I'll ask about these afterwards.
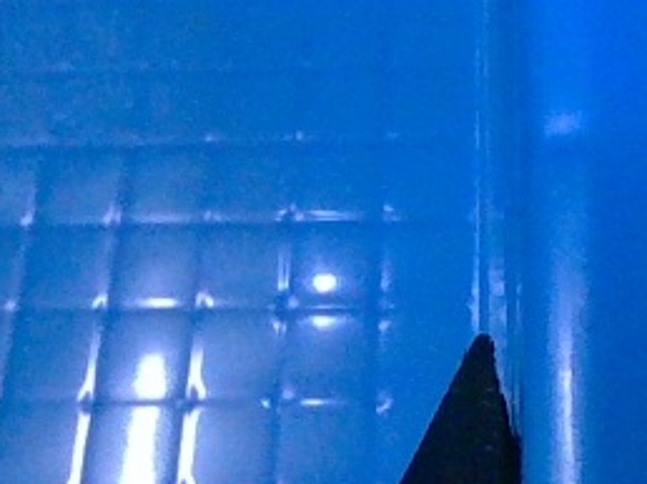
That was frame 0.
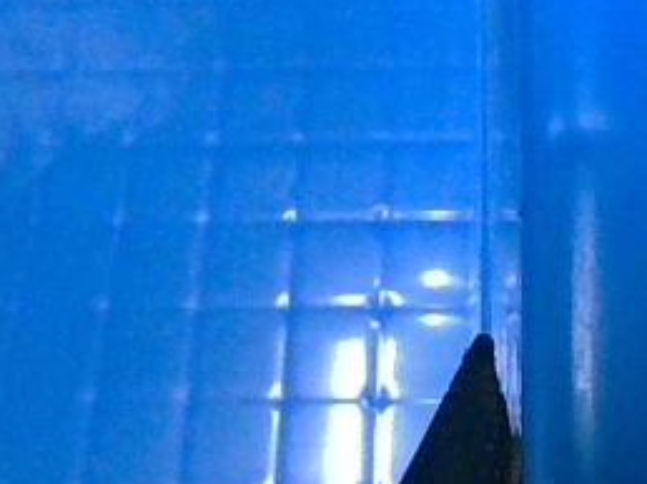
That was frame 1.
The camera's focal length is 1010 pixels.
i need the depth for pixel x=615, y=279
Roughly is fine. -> The depth is 8 cm.
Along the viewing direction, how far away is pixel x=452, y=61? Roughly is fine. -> It's 26 cm away.
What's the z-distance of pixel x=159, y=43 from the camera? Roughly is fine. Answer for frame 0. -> 27 cm from the camera.
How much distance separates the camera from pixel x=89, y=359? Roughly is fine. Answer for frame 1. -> That's 25 cm.
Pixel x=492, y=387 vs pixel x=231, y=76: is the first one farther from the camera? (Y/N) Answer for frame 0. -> N.
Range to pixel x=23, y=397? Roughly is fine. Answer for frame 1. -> Depth: 25 cm.
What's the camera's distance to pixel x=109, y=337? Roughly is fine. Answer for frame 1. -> The camera is 25 cm from pixel x=109, y=337.
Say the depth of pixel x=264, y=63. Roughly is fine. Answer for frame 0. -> About 26 cm.
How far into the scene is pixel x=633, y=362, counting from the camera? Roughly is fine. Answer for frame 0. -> Around 7 cm.
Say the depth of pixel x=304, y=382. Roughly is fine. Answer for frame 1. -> About 24 cm.
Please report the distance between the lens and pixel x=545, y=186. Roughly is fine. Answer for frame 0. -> It's 8 cm away.
